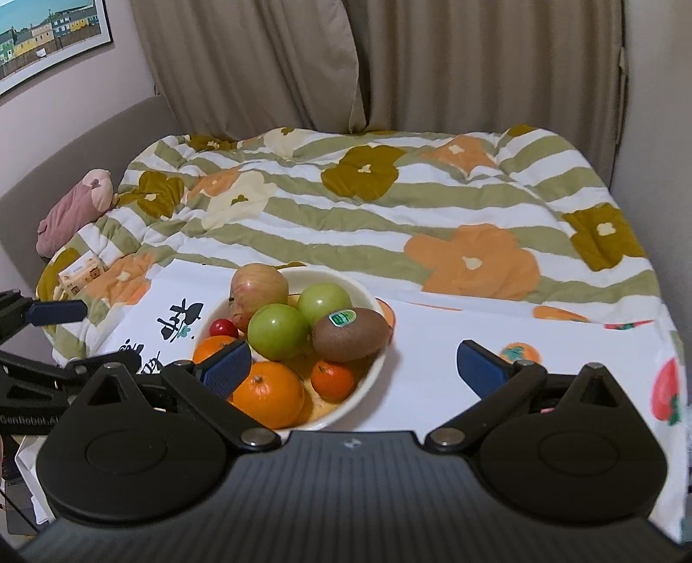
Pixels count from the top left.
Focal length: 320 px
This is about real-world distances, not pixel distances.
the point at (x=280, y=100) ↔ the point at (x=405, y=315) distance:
125 cm
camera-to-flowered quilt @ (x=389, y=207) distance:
82 cm
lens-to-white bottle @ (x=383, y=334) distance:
no white bottle in this image
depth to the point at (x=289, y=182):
98 cm
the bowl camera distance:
26 cm
